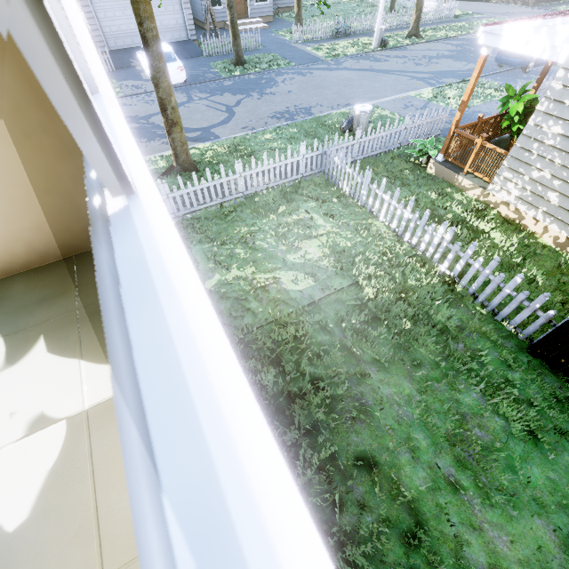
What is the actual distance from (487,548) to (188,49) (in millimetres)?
25056

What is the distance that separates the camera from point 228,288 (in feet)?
20.3

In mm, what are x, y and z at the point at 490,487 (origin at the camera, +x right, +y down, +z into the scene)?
(2847, 2810, 3936)

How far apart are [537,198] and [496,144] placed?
12.2ft

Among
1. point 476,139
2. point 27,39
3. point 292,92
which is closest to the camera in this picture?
point 27,39

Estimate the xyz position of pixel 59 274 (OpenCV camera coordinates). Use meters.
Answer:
(-1.16, -0.05, 1.46)

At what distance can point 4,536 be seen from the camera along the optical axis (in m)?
0.83

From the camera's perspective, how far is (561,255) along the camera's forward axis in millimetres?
6684

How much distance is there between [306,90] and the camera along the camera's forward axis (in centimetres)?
1451

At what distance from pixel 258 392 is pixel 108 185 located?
186 inches

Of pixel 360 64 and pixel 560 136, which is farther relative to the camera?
pixel 360 64

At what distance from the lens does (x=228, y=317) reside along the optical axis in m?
5.71

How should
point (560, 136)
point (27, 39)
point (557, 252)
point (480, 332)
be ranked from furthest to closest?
point (557, 252) → point (560, 136) → point (480, 332) → point (27, 39)

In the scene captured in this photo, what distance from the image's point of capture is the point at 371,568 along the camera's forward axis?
3.44m

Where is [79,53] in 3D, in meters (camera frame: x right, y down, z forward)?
(-0.49, -0.55, 0.68)

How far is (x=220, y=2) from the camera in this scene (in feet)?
72.0

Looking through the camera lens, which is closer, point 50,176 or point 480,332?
point 50,176

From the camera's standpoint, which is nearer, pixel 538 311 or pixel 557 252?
pixel 538 311

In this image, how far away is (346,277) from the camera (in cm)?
632

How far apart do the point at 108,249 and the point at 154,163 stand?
11.2 meters

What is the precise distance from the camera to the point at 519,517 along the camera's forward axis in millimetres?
3730

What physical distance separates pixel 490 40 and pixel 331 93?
8.98 meters

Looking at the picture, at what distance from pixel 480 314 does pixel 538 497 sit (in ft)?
9.93
